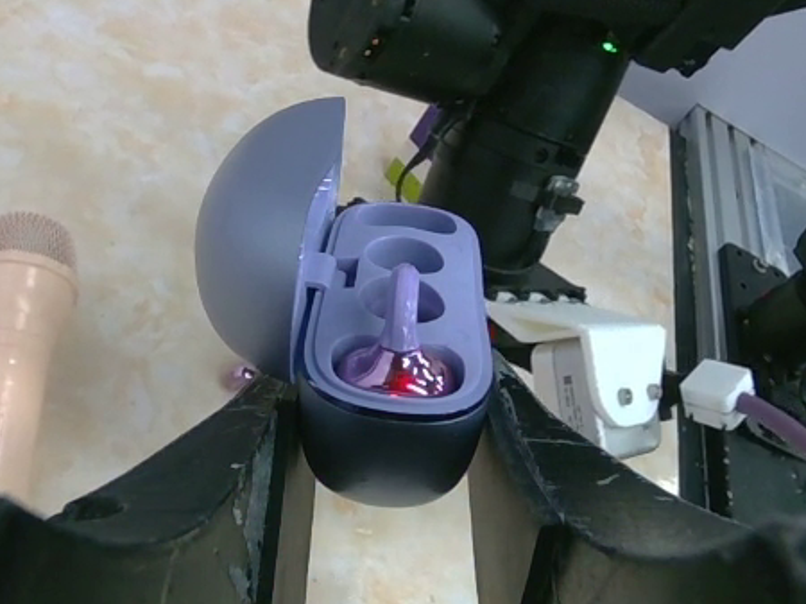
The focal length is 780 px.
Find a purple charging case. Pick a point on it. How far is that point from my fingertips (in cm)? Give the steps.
Where the fingertips would meet: pixel (388, 368), depth ≈ 14.9 cm
Purple charging case: pixel (294, 266), depth ≈ 11.4 cm
Ahead = object depth - fingertip depth = 11.4 - 14.9 = -3.5 cm
Right of the fingertips ≈ -1.4 cm
Down from the fingertips ≈ -1.9 cm
Distance = √(ahead² + right² + down²) = √((-3.5)² + (-1.4)² + (-1.9)²) = 4.2 cm
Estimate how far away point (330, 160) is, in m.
0.125
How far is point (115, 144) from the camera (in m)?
0.453
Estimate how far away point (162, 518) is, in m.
0.070
